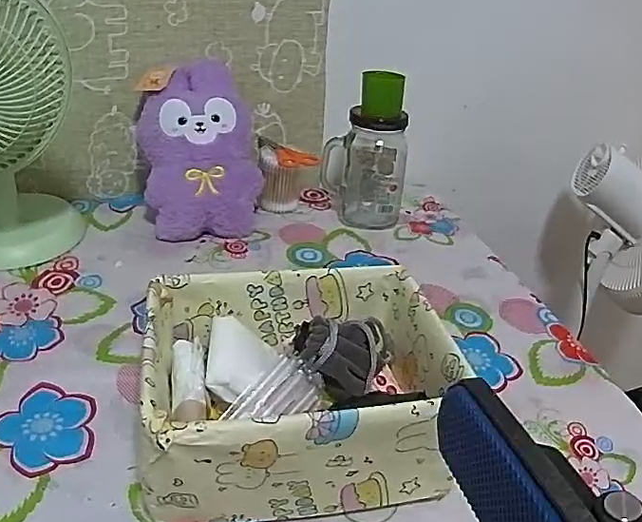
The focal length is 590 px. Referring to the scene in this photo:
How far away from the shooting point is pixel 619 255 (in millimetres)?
870

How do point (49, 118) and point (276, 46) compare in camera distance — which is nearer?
point (49, 118)

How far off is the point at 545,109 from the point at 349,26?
0.376m

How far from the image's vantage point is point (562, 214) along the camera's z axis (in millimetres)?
1011

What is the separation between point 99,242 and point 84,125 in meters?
0.174

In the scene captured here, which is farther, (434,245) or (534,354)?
(434,245)

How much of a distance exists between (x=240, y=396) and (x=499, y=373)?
0.248m

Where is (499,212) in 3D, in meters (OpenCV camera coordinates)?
(0.305, -0.076, 0.962)

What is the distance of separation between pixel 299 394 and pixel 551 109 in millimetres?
737

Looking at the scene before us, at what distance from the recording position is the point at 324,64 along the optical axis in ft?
2.480

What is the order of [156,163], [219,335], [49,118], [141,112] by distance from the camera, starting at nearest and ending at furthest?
[219,335] → [49,118] → [156,163] → [141,112]

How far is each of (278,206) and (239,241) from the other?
0.100m

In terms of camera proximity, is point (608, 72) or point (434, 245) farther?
point (608, 72)

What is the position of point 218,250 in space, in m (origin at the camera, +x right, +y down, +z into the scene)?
(-0.114, -0.011, 0.648)

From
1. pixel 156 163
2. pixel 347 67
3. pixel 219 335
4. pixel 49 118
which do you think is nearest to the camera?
pixel 219 335

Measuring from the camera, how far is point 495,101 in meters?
0.860

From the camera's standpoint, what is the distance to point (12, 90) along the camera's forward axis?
17.89 inches

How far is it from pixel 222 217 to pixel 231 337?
0.284 m

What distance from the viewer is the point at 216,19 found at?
68.5 centimetres

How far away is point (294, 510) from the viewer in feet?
1.108

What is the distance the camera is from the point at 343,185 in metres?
0.724

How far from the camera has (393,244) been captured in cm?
69.5

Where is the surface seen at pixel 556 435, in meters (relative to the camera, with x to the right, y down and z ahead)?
(0.193, 0.140, 0.429)
